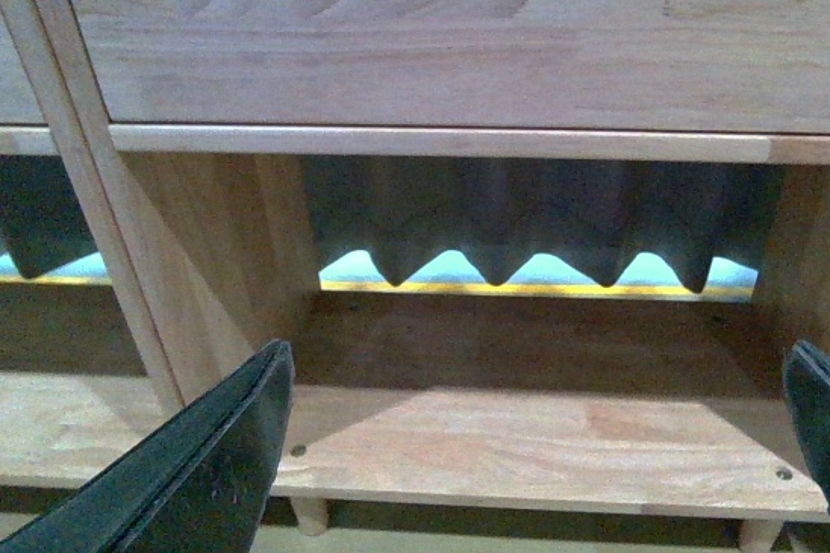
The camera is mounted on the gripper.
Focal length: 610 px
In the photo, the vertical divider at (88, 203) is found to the left of the gripper.
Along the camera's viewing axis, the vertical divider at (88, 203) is 15.9in out.
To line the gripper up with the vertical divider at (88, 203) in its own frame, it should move 10.9in left and 4.6in down.
